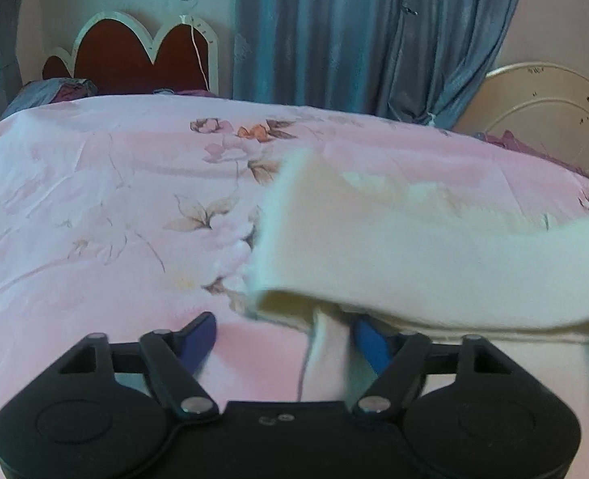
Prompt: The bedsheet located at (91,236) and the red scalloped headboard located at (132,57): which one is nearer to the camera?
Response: The bedsheet.

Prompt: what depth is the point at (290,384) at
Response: 5.1 in.

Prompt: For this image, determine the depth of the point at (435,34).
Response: 42.3 in.

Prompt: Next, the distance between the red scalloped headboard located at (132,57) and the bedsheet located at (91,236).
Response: 65.6 in.

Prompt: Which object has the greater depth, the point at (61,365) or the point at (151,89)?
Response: The point at (151,89).

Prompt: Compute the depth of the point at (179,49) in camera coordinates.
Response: 49.7 in.

